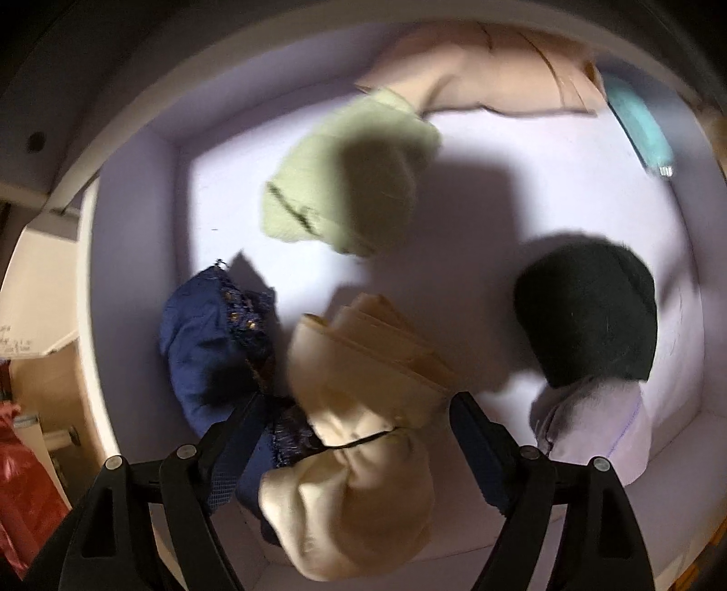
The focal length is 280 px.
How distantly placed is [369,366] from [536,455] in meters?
0.079

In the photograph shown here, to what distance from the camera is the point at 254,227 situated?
6.06 inches

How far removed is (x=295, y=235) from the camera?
0.469ft

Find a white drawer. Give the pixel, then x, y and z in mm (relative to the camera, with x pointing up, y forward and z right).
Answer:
(132, 273), at (24, 124, -134)

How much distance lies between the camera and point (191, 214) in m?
0.162

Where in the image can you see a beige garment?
[491,77]

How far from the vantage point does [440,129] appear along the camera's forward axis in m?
0.133

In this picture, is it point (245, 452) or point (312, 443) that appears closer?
point (245, 452)

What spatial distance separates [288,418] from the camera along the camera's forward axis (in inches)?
5.48

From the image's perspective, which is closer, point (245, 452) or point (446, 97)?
point (245, 452)

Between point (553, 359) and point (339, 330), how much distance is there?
0.361 feet

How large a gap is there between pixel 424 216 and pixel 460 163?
0.040 m

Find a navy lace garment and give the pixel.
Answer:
(205, 346)

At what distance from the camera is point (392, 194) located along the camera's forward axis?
130mm

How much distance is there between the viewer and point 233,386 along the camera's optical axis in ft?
0.438

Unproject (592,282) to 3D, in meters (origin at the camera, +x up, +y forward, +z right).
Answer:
(0.017, 0.111, 0.124)

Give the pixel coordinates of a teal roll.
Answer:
(641,127)

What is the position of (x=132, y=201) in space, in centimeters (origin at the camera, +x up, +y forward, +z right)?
(7.2, 12.5, -14.6)

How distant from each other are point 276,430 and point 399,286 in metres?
0.101

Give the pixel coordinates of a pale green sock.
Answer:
(346,191)

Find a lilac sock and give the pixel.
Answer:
(595, 432)

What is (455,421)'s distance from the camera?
100 millimetres
